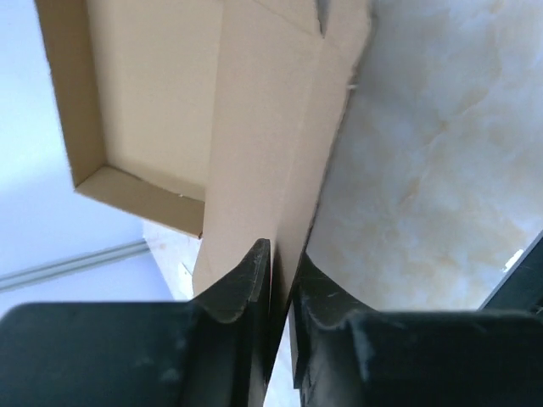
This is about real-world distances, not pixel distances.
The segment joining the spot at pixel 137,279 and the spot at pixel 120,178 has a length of 60.8 cm.
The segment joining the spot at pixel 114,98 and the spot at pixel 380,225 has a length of 23.3 cm.
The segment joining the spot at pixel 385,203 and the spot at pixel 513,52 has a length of 10.3 cm.
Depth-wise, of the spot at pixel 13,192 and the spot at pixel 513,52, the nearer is the spot at pixel 513,52.
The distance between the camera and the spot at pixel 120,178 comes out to 32.5 cm.
